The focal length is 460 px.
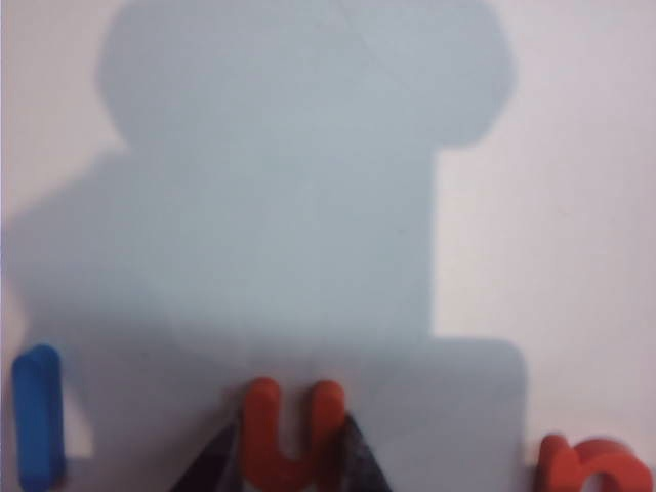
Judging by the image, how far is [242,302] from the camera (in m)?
0.097

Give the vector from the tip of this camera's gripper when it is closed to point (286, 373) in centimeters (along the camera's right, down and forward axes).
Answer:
(-0.1, -1.0, 0.3)

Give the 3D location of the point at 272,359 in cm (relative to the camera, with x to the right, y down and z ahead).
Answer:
(-1.3, 2.4, 9.9)

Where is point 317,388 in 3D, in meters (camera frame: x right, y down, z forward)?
(-0.003, 0.030, 0.097)

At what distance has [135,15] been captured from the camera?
0.296 feet

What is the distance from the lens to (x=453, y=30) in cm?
8.9

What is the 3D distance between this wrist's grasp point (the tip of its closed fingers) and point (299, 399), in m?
0.006

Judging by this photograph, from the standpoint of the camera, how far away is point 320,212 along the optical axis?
3.72 inches

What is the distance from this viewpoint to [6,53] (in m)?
0.092

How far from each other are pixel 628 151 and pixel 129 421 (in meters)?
0.117

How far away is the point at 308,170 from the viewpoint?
93 millimetres

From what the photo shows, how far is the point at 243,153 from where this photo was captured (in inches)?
3.67

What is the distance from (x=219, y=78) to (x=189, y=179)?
21 millimetres

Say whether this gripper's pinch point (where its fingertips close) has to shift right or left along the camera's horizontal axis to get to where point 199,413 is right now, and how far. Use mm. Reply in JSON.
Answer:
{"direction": "left", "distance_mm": 20}

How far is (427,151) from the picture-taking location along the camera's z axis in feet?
0.303

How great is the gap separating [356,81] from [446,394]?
0.067 m

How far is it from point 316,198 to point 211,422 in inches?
2.10

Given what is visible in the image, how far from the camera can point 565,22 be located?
0.089 meters

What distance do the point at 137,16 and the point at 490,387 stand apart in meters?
0.103

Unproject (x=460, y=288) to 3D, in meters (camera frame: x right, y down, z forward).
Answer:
(0.026, 0.009, 0.096)

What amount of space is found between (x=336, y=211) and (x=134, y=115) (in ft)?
0.145
